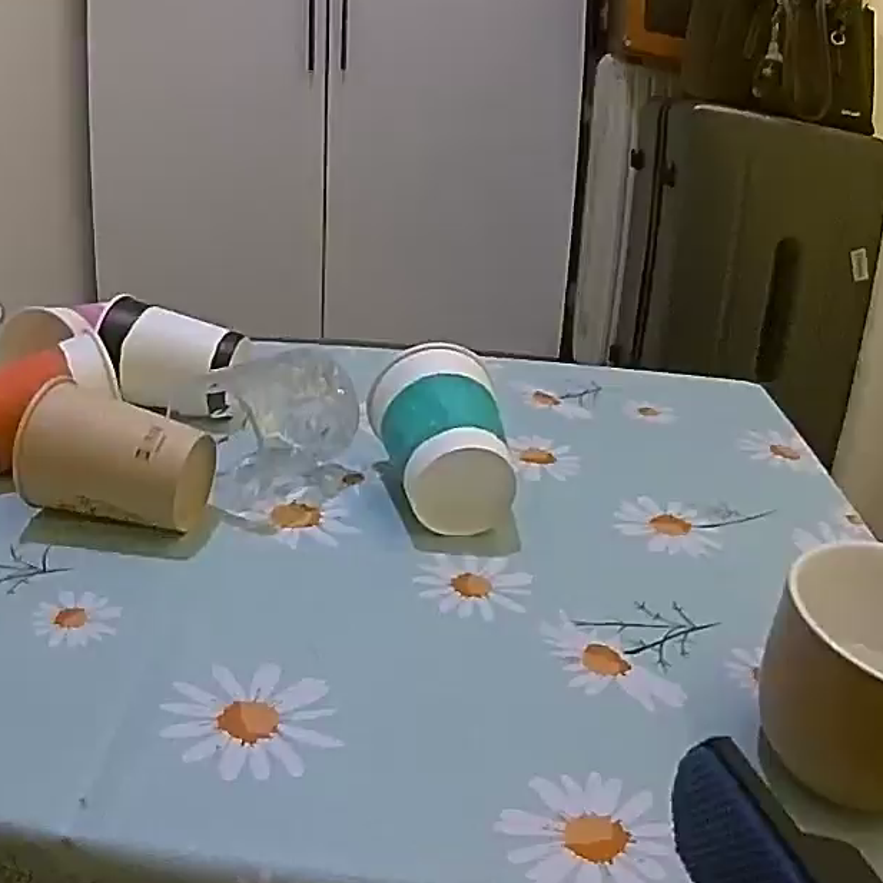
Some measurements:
I need the width of the teal-sleeved cup at [432, 408]. 0.061 metres.
real length of the tan paper cup at [90, 454]? 0.102 metres.
More than 0.04 metres wide: is that true of the tan paper cup at [90, 454]? Reply YES or NO. YES.
Which is farther out, the teal-sleeved cup at [432, 408] or the daisy-print blue cloth? The teal-sleeved cup.
